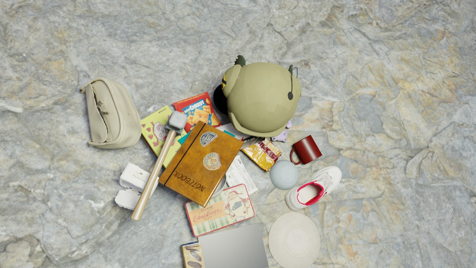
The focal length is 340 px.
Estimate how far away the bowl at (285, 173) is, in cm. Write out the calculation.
Edge pixels: (284, 159), (284, 189)
True span ≈ 10.4 cm
Span in pixels = 189 - 159 = 30 px
Distance from the camera = focal length · true span / span in pixels = 340 · 10.4 / 30 = 117.9 cm
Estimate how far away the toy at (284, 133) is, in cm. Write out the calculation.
Edge pixels: (271, 140), (291, 121)
True span ≈ 9.8 cm
Span in pixels = √((291 - 271)² + (140 - 121)²) = 28 px
Distance from the camera = focal length · true span / span in pixels = 340 · 9.8 / 28 = 119.0 cm
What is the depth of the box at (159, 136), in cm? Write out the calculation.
Edge pixels: (142, 119), (170, 162)
True span ≈ 16.4 cm
Span in pixels = √((170 - 142)² + (162 - 119)²) = 51 px
Distance from the camera = focal length · true span / span in pixels = 340 · 16.4 / 51 = 109.3 cm
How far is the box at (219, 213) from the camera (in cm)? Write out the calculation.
Edge pixels: (188, 220), (250, 198)
True span ≈ 20.7 cm
Span in pixels = √((250 - 188)² + (220 - 198)²) = 66 px
Distance from the camera = focal length · true span / span in pixels = 340 · 20.7 / 66 = 106.6 cm
